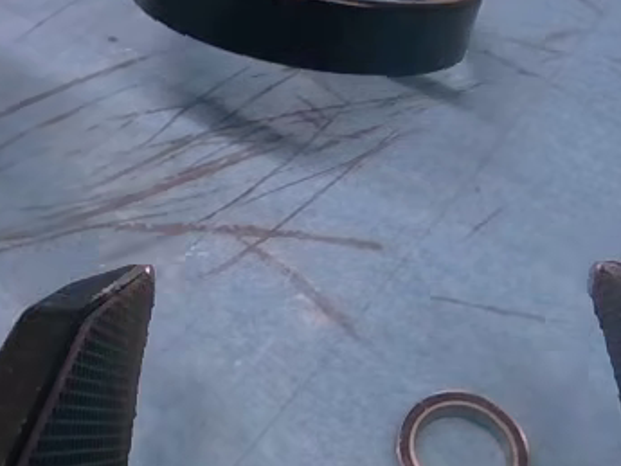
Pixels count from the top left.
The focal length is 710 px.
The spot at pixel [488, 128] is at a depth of 17.4 cm.
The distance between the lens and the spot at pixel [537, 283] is 14.2 cm.
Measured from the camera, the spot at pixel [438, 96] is 18.2 cm away.
